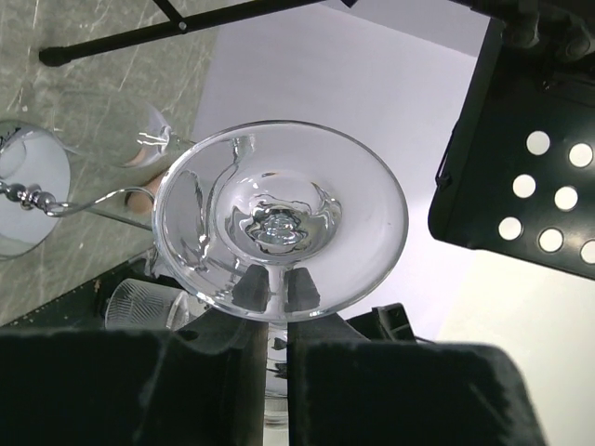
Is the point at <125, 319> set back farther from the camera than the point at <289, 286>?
Yes
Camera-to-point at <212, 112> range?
Estimated at 97.5 cm.
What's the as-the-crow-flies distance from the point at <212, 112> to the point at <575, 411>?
That's roughly 154.9 cm.
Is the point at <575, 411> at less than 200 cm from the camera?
Yes
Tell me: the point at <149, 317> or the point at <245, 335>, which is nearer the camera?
The point at <245, 335> is closer.
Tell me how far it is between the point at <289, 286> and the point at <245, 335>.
Somewhere around 3.8 cm.
